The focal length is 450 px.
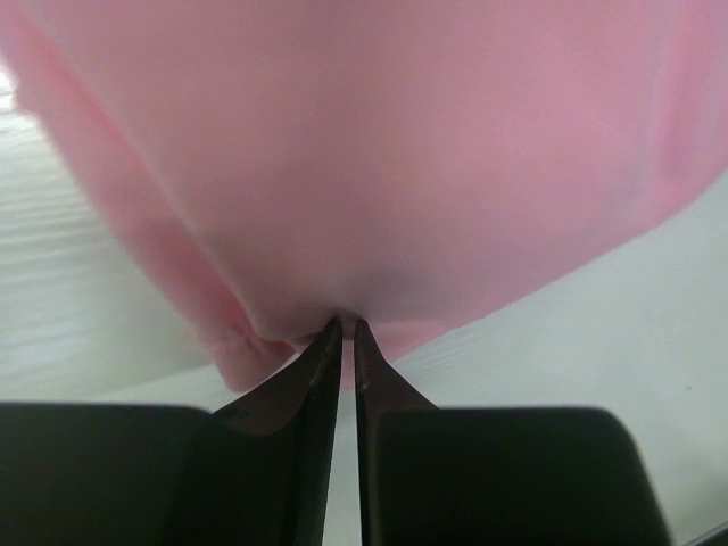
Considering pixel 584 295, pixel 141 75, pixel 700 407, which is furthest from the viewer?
pixel 700 407

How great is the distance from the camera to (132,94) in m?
0.104

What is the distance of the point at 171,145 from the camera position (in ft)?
0.368

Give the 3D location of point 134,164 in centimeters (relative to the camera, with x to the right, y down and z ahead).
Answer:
(-5.8, -2.8, 11.1)

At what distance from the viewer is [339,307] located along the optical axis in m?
0.151

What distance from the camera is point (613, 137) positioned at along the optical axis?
0.163m

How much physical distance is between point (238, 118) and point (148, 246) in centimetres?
4.2

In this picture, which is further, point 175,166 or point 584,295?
point 584,295

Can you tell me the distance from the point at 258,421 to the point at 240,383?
84 mm

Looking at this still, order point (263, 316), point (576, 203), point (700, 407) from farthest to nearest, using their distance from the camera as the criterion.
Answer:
point (700, 407) → point (576, 203) → point (263, 316)

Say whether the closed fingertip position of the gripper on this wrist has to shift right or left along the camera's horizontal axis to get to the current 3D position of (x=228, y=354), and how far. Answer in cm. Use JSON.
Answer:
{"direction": "left", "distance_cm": 3.7}

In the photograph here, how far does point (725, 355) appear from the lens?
266 mm

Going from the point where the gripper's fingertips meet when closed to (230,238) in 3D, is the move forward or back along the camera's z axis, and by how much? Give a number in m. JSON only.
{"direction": "back", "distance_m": 0.023}

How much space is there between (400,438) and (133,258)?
11.0 centimetres

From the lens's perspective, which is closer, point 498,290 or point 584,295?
point 498,290

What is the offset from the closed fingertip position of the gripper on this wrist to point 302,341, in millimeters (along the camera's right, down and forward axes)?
(-15, 5, 2)

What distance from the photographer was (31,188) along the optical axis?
10.6 centimetres

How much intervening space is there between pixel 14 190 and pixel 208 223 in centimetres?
4.5

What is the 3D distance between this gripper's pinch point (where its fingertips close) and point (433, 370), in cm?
5.1

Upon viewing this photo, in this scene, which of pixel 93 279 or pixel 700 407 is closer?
pixel 93 279

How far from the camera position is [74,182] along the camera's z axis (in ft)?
0.356

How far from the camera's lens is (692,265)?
0.714 ft

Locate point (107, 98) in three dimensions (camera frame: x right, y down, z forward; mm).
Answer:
(-60, -42, 103)

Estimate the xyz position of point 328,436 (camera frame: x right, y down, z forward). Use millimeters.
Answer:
(-9, 40, 113)

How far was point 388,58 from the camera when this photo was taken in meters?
0.123

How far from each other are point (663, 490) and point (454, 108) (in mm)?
324
